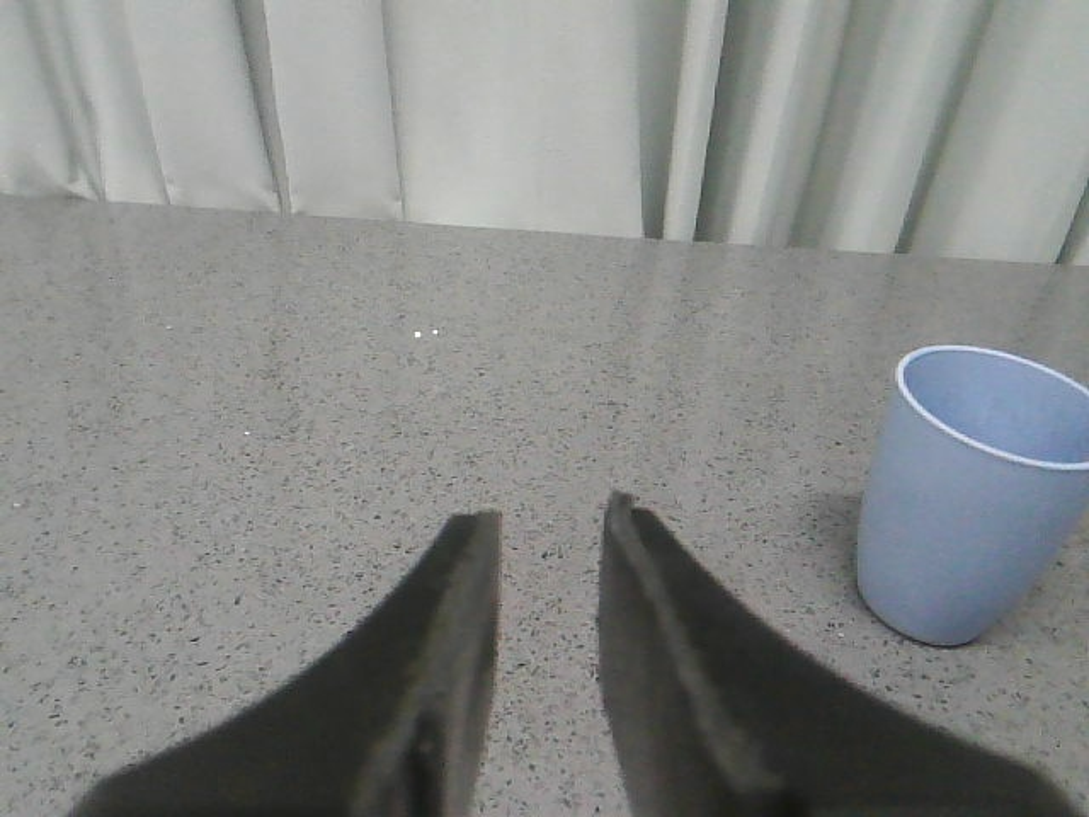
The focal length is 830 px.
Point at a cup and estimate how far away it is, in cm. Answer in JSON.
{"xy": [977, 492], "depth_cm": 28.9}
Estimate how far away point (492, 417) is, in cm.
45.4
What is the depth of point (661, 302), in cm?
58.7
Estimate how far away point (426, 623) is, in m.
0.08
